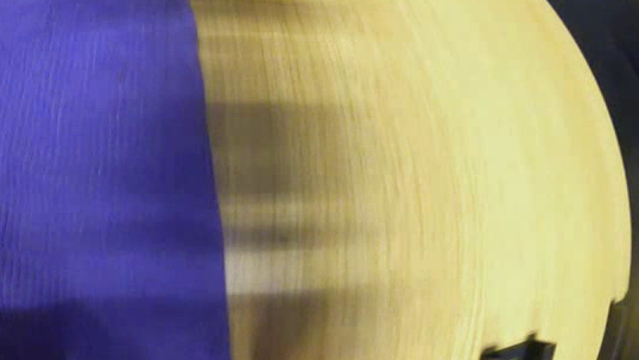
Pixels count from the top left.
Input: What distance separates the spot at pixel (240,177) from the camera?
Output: 5.5 in
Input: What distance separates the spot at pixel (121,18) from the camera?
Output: 5.3 in
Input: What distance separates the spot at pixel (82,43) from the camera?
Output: 4.9 in
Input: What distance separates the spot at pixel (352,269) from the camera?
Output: 5.8 in
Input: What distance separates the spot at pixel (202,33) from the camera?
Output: 6.0 in
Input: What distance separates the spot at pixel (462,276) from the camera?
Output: 6.7 in
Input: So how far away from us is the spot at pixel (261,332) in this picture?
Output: 5.1 in
